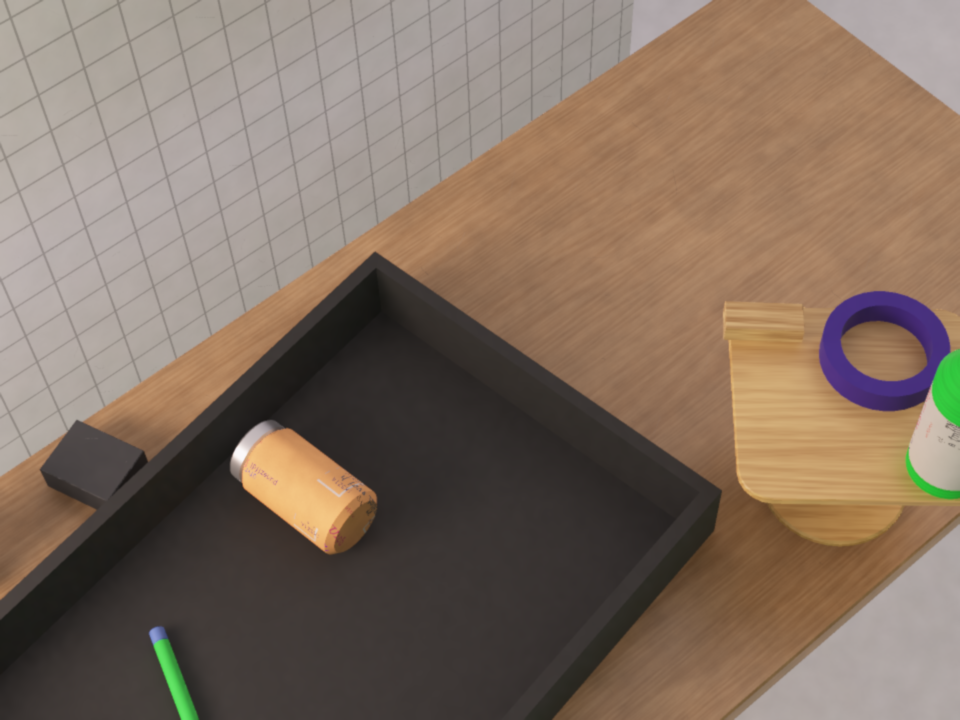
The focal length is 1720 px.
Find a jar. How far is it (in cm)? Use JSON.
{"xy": [304, 486], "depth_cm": 148.5}
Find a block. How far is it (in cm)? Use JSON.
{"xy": [763, 321], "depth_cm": 145.8}
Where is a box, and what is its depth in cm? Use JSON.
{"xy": [91, 465], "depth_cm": 154.2}
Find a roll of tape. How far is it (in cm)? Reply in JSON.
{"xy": [892, 313], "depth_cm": 146.5}
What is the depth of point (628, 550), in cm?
151.7
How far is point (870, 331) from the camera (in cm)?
147.2
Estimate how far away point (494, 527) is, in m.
1.53
